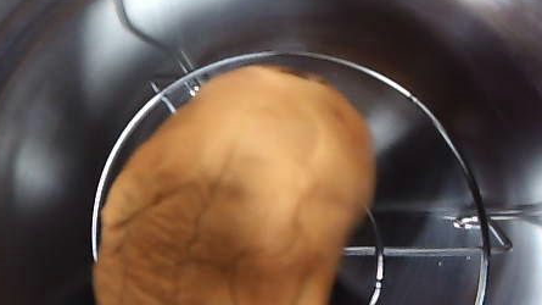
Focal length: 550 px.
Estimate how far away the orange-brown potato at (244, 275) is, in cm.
10.1
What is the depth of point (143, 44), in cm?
15.4
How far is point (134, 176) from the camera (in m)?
0.103
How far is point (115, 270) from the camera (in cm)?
10.0
